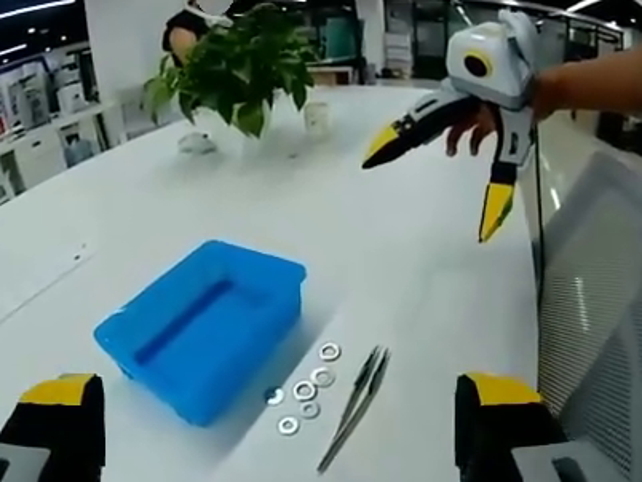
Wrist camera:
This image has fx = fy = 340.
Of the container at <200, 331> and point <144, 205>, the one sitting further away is point <144, 205>.
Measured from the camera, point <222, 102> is 60 cm away.
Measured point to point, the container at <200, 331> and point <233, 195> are 31 cm apart.
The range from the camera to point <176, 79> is 59 cm.
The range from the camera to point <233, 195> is 57 cm.
